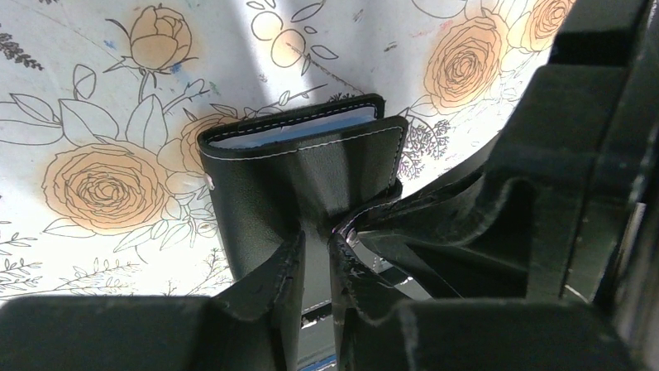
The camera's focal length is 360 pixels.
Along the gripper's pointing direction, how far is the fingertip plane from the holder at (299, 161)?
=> 0.3 in forward.
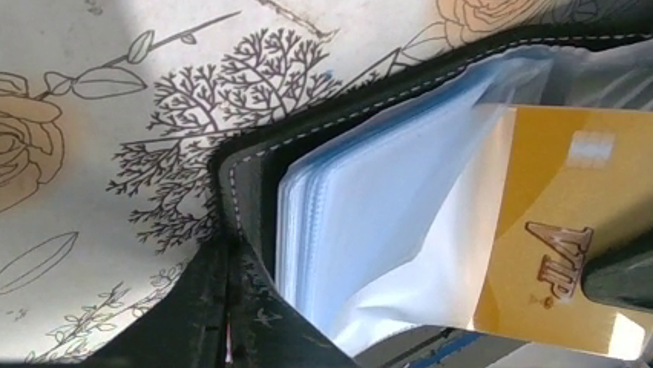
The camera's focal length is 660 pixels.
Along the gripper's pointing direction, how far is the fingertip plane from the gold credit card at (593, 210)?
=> 0.5 in forward.
